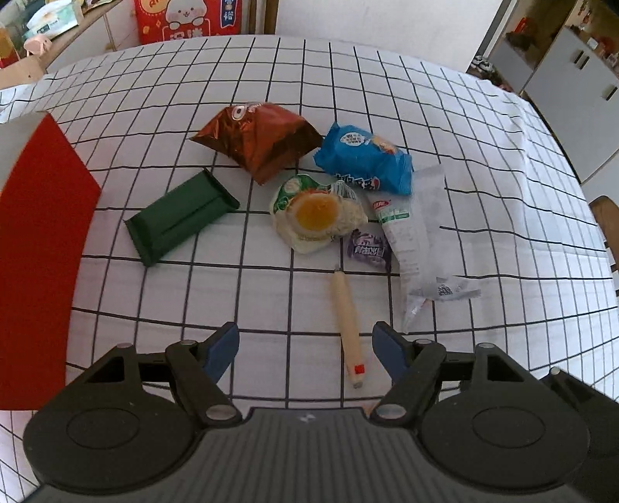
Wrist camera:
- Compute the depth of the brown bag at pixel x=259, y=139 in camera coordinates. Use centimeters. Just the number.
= 20.4
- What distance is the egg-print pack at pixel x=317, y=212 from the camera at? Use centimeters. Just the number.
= 20.2
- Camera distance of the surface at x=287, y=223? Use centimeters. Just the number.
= 21.0
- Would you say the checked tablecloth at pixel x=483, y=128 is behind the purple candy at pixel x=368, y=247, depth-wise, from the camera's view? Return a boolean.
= True
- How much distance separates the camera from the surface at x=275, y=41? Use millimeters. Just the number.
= 344
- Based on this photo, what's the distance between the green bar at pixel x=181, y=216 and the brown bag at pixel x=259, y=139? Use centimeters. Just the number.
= 8.5
